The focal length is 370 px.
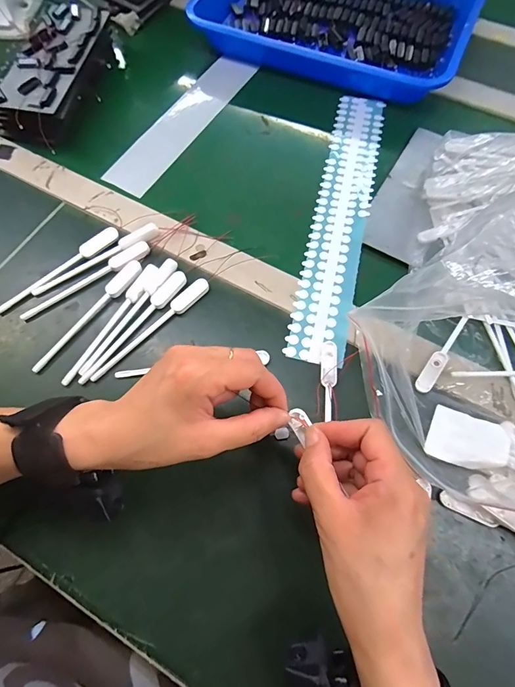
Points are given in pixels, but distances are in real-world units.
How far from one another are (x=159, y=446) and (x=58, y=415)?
7.9 cm

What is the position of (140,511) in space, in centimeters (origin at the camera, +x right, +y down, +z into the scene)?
(-9.5, 13.6, 29.7)

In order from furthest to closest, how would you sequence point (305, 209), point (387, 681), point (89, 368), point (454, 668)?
1. point (305, 209)
2. point (89, 368)
3. point (454, 668)
4. point (387, 681)

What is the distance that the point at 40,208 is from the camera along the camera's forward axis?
0.419 metres

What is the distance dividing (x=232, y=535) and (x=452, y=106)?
59.5 cm

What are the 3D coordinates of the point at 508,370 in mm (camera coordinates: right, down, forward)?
(233, 25, 340)

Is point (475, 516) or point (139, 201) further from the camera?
point (139, 201)

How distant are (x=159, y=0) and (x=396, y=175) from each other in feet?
1.519

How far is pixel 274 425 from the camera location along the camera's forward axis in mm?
253

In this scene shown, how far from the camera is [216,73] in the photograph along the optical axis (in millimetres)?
520

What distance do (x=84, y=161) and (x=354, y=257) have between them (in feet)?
1.147

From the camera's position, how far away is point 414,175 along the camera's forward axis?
0.430 metres

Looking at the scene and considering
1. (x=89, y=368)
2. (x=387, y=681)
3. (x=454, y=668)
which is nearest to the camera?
(x=387, y=681)

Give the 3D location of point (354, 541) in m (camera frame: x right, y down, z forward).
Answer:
(0.054, 0.111, 0.206)

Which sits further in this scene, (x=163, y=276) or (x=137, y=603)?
(x=163, y=276)

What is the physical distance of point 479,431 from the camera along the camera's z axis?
312mm

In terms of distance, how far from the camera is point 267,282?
38.8cm

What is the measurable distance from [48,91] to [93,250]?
0.673 feet

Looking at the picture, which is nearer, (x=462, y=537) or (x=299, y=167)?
(x=462, y=537)

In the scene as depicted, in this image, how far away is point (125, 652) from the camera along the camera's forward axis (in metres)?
0.327

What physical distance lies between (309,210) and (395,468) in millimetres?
310

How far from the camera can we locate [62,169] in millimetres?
448

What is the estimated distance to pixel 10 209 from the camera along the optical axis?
41.5 centimetres
